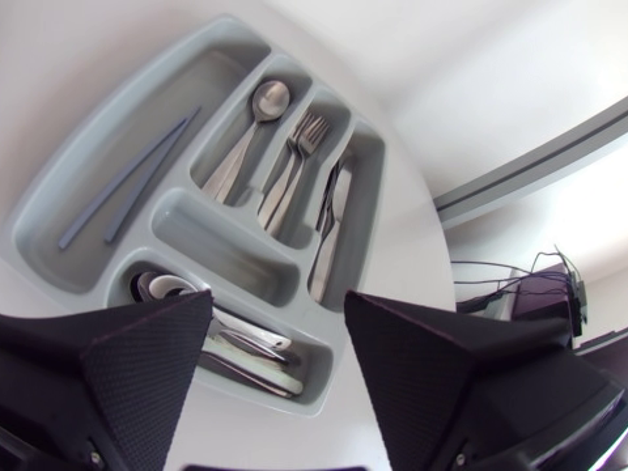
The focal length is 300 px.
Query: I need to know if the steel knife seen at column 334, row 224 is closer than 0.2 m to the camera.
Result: no
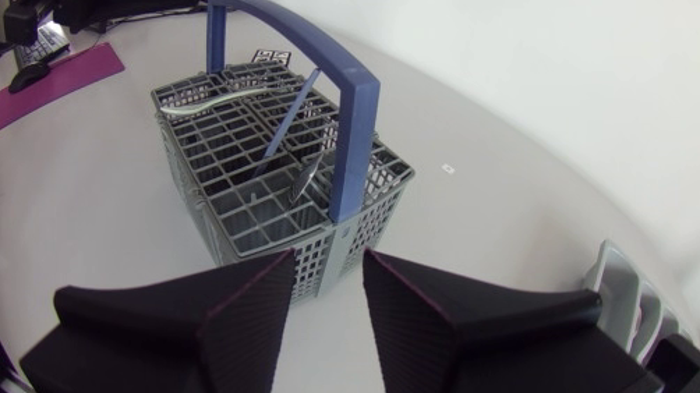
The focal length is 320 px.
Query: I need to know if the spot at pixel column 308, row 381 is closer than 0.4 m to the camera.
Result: yes
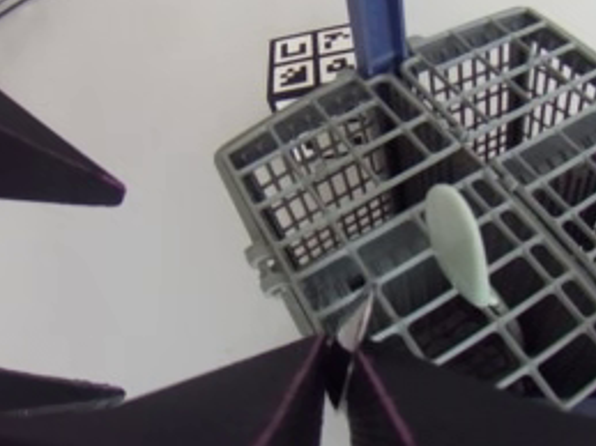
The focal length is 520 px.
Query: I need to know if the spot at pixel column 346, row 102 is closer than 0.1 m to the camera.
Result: no
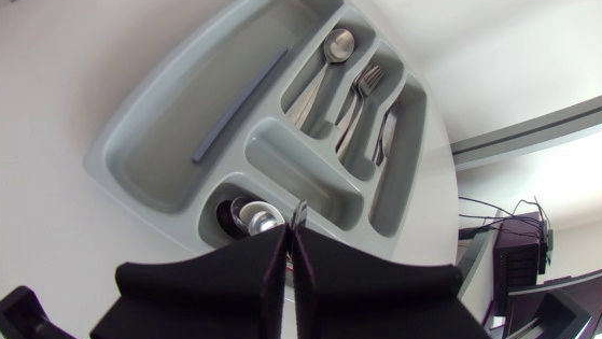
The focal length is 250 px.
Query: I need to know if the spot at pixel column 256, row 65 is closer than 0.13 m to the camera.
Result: no
